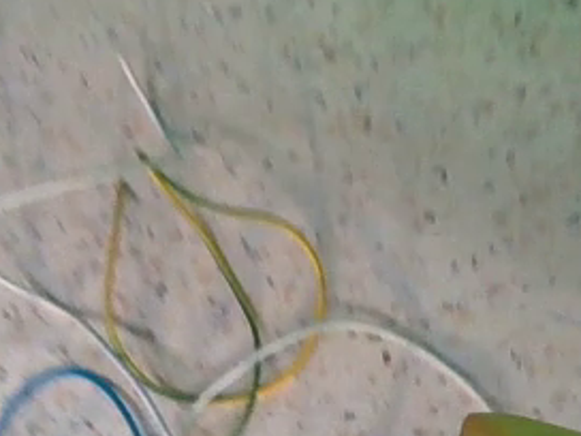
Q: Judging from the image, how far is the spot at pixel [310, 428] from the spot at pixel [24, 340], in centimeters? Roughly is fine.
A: 8 cm
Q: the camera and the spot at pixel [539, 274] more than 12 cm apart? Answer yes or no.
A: Yes
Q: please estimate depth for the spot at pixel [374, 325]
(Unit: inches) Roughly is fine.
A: 8 in
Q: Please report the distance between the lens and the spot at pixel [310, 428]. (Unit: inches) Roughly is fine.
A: 8 in
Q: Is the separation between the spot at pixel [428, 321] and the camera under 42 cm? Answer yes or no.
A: Yes
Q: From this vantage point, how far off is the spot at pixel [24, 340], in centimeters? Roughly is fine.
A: 23 cm
